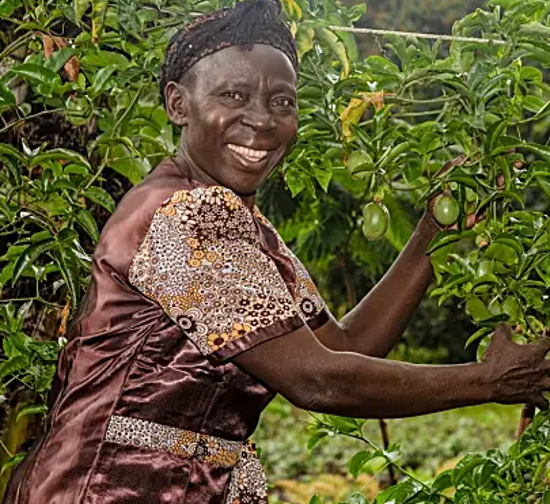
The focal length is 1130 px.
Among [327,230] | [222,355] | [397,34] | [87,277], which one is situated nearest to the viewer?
[222,355]

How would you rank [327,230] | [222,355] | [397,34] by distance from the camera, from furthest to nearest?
[327,230] > [397,34] > [222,355]

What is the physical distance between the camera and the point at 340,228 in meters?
2.66

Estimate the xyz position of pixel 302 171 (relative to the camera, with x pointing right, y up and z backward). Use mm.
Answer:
(44, 130, -1830)

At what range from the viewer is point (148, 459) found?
1.34m

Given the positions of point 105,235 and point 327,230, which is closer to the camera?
point 105,235

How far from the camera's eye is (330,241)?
2.61 meters

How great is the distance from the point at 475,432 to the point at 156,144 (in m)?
5.41

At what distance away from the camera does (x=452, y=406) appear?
4.33ft

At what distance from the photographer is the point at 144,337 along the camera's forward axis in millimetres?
1335

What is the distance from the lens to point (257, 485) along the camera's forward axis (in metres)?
1.44

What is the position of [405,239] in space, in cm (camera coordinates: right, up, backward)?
(28, 3, -240)

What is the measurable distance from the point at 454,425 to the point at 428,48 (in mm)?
5984

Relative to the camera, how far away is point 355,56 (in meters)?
1.57

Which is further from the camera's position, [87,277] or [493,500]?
[87,277]

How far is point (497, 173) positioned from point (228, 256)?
0.43m

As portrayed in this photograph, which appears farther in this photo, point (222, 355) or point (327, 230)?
point (327, 230)

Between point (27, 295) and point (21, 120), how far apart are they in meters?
0.72

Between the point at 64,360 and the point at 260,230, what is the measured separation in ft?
0.97

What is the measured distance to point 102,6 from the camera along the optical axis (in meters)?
1.63

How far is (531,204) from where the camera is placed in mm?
8399

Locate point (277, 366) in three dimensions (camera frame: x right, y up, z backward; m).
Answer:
(0.00, -0.13, -1.27)

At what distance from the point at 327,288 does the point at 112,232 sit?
4327 mm
